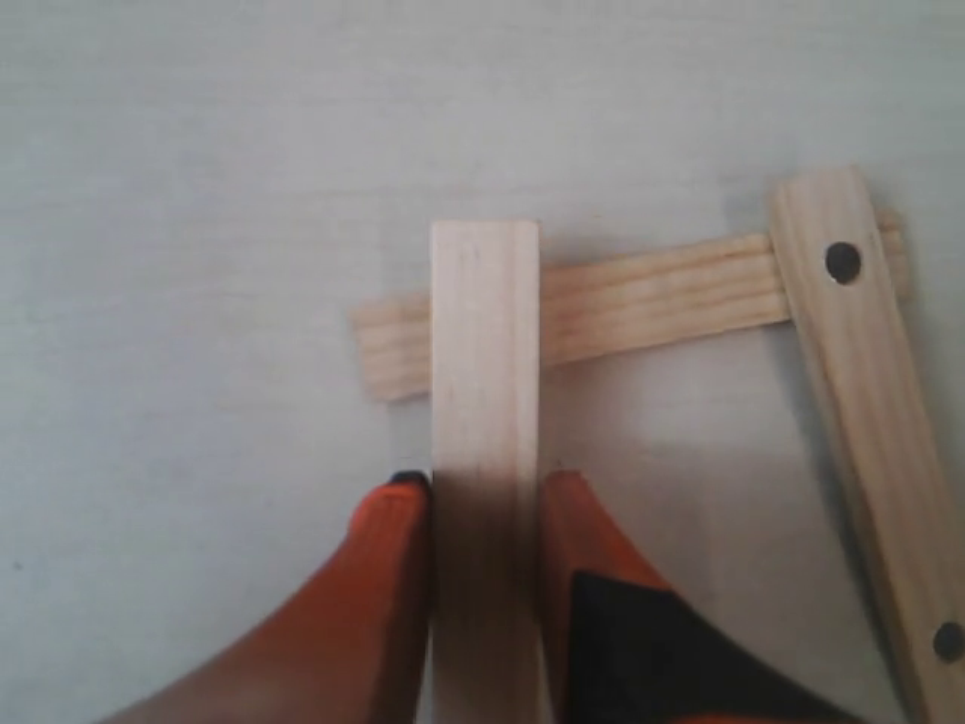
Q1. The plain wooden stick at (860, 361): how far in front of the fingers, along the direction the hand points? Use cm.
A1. Estimated 2.1 cm.

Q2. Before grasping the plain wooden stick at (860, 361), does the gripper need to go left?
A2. nope

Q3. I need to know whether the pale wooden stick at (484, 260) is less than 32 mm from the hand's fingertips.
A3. nope

